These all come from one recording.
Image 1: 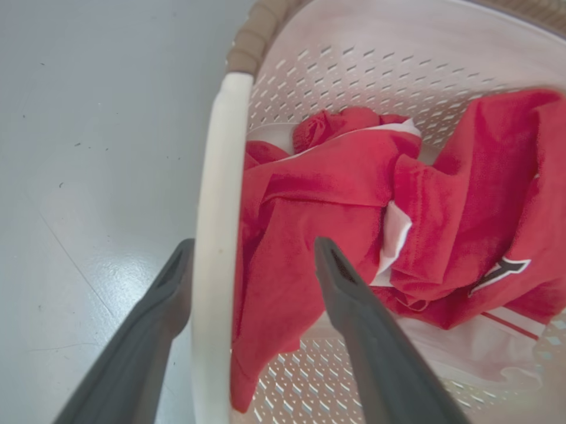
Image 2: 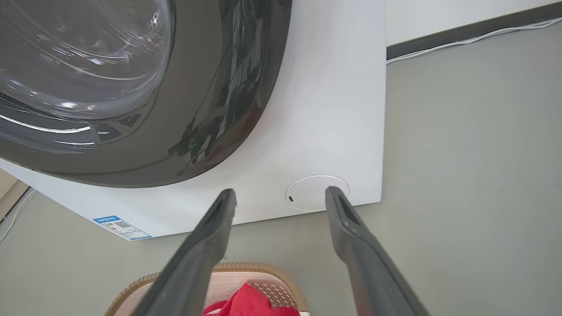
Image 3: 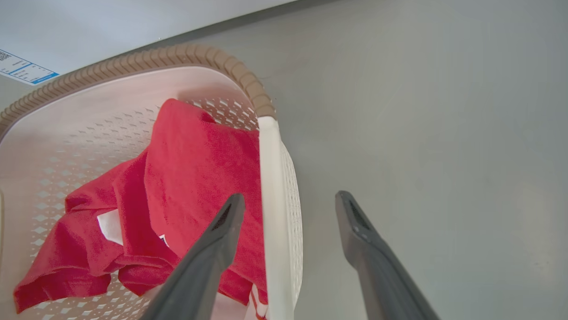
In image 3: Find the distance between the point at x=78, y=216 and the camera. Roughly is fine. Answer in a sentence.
The point at x=78, y=216 appears at a camera distance of 195 millimeters.

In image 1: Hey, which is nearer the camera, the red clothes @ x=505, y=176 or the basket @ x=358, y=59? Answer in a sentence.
Of the red clothes @ x=505, y=176 and the basket @ x=358, y=59, the camera is closer to the basket.

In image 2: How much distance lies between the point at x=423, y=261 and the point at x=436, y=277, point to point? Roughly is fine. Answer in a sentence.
The Euclidean distance from the point at x=423, y=261 to the point at x=436, y=277 measures 27 millimeters.

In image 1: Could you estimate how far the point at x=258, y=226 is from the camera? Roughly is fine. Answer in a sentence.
The estimated depth of the point at x=258, y=226 from the camera is 144 millimeters.

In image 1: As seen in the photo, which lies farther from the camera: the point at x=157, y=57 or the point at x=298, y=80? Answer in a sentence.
Checking the point at x=157, y=57 against the point at x=298, y=80, the farther from the camera turns out to be the point at x=157, y=57.

